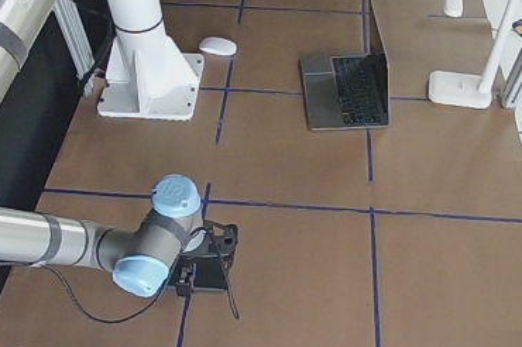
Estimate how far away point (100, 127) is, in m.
1.397
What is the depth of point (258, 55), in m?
1.567
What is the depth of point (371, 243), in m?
1.188
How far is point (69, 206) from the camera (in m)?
1.242
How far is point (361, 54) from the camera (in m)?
1.572
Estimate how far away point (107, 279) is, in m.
1.132
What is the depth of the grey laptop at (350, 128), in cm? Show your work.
Endpoints: (312, 130), (388, 126)
Physical span ≈ 20.5 cm
Apparent span = √((388 - 312)² + (130 - 126)²) = 76 px
Focal length ≈ 520 px
Depth = focal length × physical span / apparent span = 520 × 20.5 / 76 = 140.3 cm
